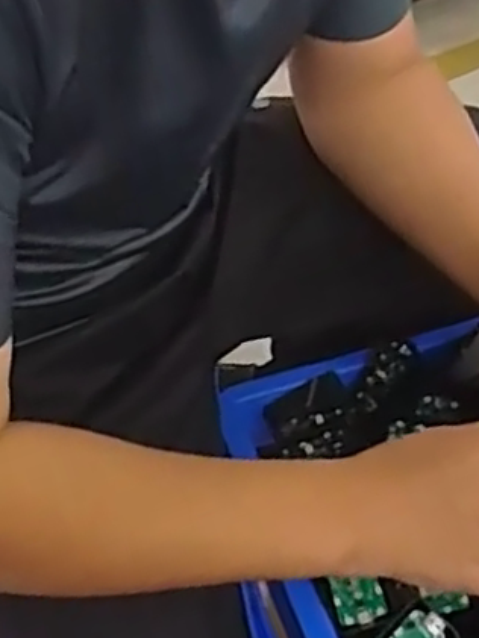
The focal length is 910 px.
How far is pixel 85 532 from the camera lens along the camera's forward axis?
428 mm

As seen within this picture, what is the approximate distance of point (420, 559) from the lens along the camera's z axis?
465mm

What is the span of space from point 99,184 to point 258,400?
31.9 cm

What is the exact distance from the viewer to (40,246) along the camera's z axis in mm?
535

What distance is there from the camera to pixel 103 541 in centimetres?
43.1

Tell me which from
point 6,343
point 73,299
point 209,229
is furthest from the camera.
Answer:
point 209,229

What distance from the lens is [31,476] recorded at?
1.417ft

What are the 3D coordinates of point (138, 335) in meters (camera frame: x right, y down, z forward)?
(-0.069, 0.011, 0.622)

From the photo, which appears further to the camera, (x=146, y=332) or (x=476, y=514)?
(x=146, y=332)

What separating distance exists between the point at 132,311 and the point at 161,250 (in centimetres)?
4.5

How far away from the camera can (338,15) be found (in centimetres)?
64.2

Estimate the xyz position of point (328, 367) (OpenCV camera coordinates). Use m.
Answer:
(0.074, 0.040, 0.766)

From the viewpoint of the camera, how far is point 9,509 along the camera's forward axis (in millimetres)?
422

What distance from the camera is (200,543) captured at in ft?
1.46

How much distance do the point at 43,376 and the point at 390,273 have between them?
12.17 inches

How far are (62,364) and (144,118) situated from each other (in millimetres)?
200

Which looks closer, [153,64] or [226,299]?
[153,64]

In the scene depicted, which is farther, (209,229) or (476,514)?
(209,229)

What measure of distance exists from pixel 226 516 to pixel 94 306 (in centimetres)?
19.7

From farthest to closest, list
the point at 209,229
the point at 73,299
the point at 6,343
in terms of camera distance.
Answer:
the point at 209,229
the point at 73,299
the point at 6,343

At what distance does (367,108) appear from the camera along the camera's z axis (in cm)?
68.3

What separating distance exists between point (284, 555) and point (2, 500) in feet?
0.46

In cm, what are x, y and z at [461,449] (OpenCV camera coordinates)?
(11.5, 6.7, 47.5)
